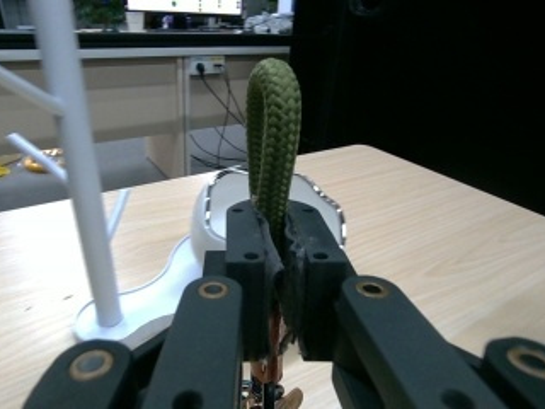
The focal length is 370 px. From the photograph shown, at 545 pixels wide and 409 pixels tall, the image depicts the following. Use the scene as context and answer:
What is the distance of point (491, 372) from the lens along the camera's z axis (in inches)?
2.30

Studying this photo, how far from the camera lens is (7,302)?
0.305 m

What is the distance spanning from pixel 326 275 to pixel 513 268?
0.441m

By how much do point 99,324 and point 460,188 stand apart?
0.558 meters

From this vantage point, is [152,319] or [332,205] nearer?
[152,319]

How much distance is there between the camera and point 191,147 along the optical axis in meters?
1.828

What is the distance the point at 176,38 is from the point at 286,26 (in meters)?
0.830

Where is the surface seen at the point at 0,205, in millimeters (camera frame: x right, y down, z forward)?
(-1216, 4, 1533)

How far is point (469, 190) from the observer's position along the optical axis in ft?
1.995

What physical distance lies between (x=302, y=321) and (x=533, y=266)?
46.4cm

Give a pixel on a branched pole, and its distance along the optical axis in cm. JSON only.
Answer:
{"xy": [75, 171], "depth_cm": 21.4}

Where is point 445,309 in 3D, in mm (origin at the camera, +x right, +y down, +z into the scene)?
(162, 99, 364)

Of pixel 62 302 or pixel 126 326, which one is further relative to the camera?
pixel 62 302

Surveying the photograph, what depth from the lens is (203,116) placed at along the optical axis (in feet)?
5.593

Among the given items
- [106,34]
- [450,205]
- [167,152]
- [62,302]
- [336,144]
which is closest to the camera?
[62,302]

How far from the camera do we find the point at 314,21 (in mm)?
1343

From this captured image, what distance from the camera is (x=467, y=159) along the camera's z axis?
1109 mm

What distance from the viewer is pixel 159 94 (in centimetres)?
153.3
